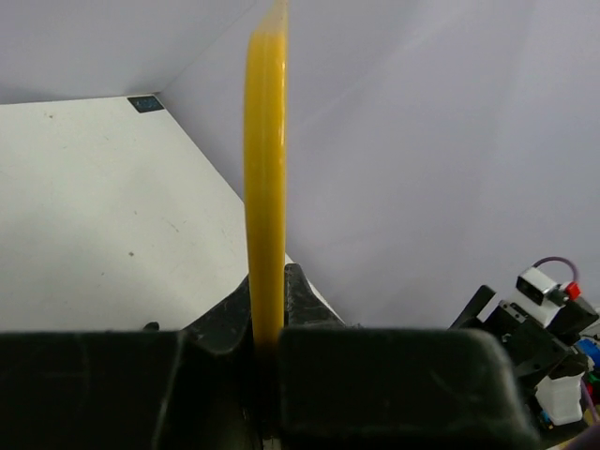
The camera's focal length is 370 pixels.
Question: Can you tell how far pixel column 553, row 52 is from the camera?
(a) 0.378 m
(b) 0.693 m
Answer: (b) 0.693 m

Question: What's the camera's distance to pixel column 66, row 226?
(a) 0.760 m
(b) 0.391 m
(c) 0.201 m
Answer: (b) 0.391 m

Question: Which is at a greater distance from the camera, pixel column 345, row 215 or pixel column 82, row 350?
(a) pixel column 345, row 215
(b) pixel column 82, row 350
Answer: (a) pixel column 345, row 215

Question: At what distance from the camera does pixel column 325, row 240 appear?
(a) 0.894 m
(b) 0.418 m
Answer: (a) 0.894 m

